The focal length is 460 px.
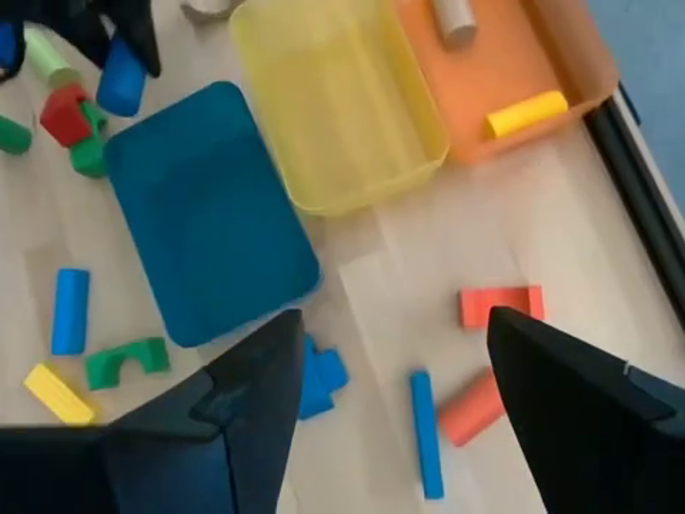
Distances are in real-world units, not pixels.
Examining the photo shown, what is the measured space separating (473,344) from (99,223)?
35.8 cm

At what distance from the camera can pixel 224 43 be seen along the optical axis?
0.451 meters

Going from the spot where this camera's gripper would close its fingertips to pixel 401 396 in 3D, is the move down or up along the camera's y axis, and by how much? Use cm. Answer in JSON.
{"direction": "down", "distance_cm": 9.6}

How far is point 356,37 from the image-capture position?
432 mm

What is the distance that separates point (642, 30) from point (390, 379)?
4.327ft

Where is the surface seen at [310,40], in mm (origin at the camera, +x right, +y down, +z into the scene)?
(-30, -202, 435)

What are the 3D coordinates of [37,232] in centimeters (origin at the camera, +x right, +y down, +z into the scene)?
(-29.4, -2.4, 45.0)

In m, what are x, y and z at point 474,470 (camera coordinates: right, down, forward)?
(0.105, 0.169, 0.366)

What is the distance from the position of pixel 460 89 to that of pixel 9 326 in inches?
18.55

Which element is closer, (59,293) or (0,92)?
(59,293)

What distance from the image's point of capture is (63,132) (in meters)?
0.410

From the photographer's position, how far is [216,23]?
456mm

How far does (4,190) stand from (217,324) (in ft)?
0.864

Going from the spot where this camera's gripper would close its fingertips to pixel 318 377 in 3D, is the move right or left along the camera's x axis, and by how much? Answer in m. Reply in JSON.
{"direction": "left", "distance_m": 0.030}

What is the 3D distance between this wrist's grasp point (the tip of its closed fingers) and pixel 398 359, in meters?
0.287

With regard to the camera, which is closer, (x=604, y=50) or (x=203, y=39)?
(x=604, y=50)

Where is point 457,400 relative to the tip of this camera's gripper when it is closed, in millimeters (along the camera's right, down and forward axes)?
(77, 92, 250)

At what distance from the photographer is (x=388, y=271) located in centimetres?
39.8

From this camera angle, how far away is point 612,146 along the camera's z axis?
1.221 feet

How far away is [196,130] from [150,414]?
0.386 meters

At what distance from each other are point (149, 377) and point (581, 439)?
0.409 metres

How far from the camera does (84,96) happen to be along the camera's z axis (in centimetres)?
43.4

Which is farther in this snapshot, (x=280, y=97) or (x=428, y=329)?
(x=280, y=97)

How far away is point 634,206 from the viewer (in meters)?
0.367

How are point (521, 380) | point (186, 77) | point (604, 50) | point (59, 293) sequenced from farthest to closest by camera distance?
point (186, 77) > point (59, 293) > point (604, 50) > point (521, 380)

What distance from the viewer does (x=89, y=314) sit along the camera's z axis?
0.430 metres

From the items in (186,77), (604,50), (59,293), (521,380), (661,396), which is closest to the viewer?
(661,396)
